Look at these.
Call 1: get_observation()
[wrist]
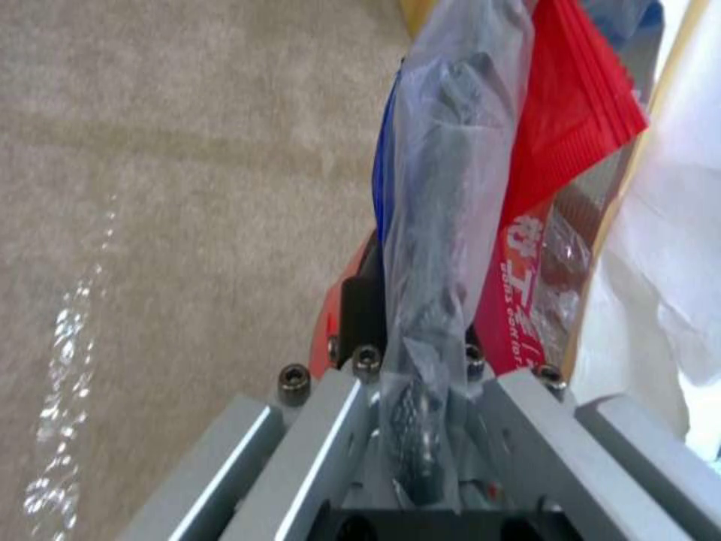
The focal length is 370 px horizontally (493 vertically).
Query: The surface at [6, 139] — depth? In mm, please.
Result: 468 mm
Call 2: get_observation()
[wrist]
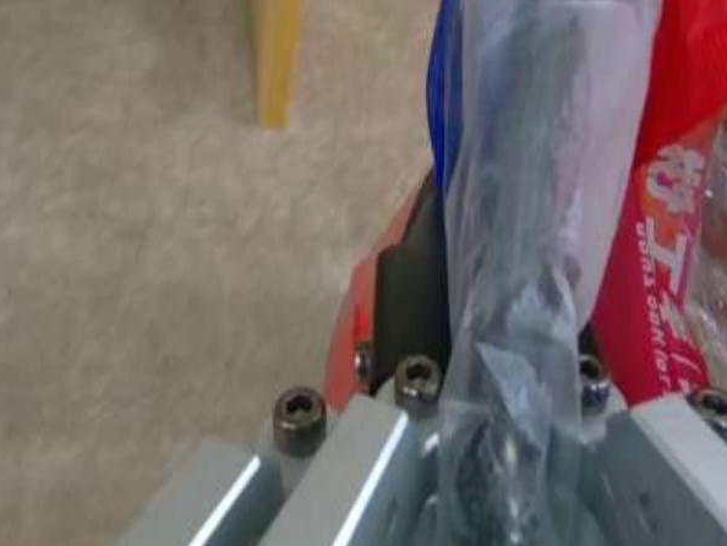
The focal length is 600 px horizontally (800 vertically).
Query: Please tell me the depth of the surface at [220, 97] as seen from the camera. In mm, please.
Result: 556 mm
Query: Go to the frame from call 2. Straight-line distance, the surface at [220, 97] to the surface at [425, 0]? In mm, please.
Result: 260 mm
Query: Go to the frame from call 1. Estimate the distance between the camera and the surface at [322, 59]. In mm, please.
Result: 729 mm
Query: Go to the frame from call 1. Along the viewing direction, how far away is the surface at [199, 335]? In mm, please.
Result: 443 mm
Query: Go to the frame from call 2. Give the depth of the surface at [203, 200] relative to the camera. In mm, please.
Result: 513 mm
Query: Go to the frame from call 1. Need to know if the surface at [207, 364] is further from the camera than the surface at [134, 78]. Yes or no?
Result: No
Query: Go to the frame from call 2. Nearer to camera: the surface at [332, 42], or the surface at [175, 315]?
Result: The surface at [175, 315]
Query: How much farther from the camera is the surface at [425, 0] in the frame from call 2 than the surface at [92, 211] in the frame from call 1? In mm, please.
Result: 210 mm
